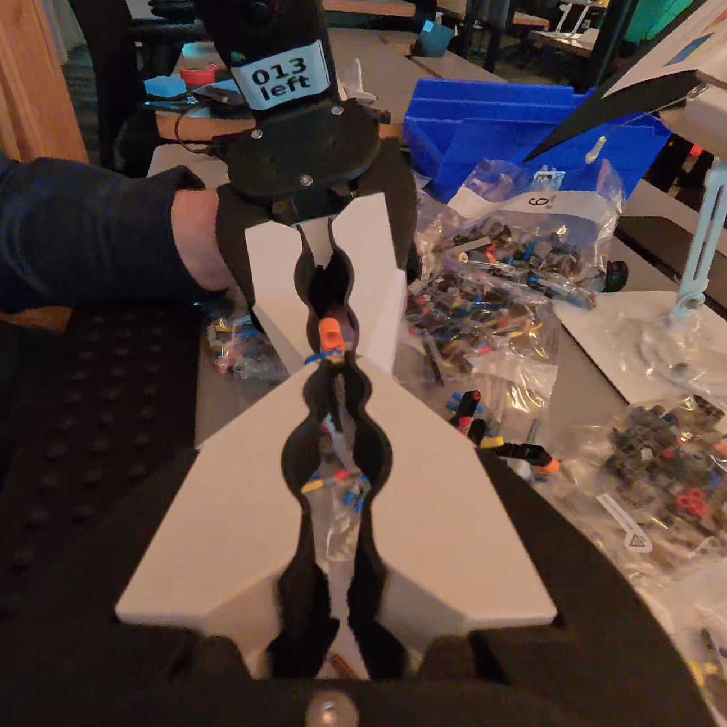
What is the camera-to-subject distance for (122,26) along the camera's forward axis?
4.347 feet

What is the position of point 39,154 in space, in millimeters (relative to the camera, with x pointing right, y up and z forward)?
(-435, 273, 610)

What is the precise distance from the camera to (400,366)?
0.359 meters

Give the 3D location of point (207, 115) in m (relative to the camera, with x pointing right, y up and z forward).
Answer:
(-0.247, 0.381, 0.738)

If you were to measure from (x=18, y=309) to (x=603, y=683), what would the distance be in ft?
1.511

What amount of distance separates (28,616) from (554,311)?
46.2 cm

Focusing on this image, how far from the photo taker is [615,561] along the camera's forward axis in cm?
25.4

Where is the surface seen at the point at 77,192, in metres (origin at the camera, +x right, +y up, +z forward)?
(-0.210, 0.122, 0.333)

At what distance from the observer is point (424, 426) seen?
0.332ft

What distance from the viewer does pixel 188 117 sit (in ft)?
2.349

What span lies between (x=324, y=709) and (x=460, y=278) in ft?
1.387

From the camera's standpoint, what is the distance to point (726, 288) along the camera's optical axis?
53.2 centimetres

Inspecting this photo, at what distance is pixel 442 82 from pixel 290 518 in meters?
0.788

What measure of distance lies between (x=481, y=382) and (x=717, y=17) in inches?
15.43

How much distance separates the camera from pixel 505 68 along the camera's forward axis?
4.394m

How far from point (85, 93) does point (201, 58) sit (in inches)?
128.84

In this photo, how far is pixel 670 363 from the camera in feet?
1.277

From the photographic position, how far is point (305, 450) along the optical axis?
99mm
